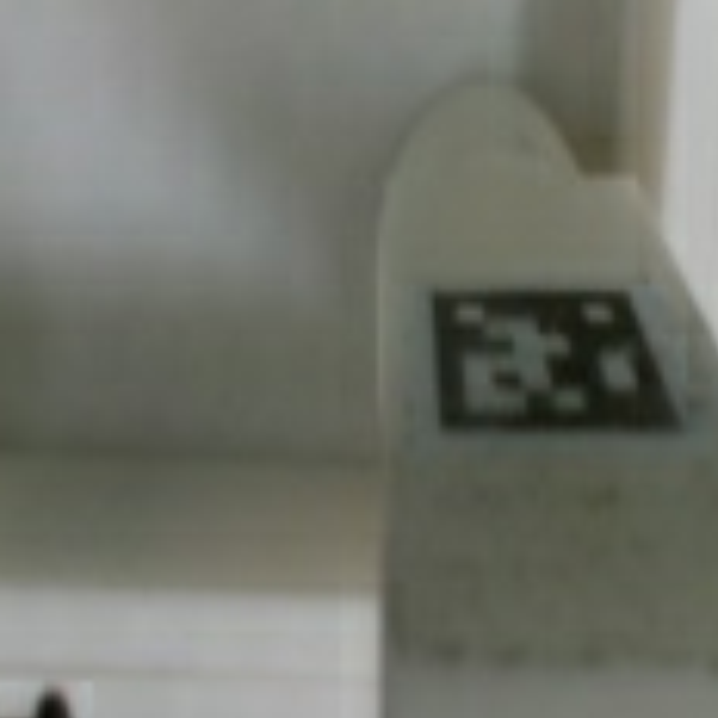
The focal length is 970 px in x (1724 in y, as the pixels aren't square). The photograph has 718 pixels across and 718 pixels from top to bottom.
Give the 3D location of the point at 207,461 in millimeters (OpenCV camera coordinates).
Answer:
(-24, 9, 157)

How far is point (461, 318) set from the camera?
9.7 centimetres

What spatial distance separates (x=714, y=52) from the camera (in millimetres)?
119

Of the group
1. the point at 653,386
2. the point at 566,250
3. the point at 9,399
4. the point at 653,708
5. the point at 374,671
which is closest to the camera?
the point at 653,708

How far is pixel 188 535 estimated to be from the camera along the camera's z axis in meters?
0.14

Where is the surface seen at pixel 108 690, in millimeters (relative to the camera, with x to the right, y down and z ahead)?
(-34, 25, 135)

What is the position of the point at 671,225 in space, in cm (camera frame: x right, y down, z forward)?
(4.0, -1.0, 12.4)

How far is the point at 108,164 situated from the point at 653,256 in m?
0.08

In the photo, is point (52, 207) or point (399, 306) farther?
point (52, 207)

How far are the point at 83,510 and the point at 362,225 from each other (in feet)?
0.16

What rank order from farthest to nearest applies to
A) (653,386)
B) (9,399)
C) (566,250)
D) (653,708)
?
(9,399)
(566,250)
(653,386)
(653,708)

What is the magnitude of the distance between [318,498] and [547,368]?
0.07 m

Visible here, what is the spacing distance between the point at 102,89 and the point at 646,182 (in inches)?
3.13

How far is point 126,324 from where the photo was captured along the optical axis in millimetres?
154

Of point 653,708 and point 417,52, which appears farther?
point 417,52

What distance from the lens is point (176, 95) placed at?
147 millimetres

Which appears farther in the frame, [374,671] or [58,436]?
[58,436]

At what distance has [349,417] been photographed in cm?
15.6

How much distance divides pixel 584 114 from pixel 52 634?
0.287 feet

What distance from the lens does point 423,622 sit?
0.07 m

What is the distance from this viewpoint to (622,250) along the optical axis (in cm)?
10.7

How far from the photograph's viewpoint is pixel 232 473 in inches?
6.08
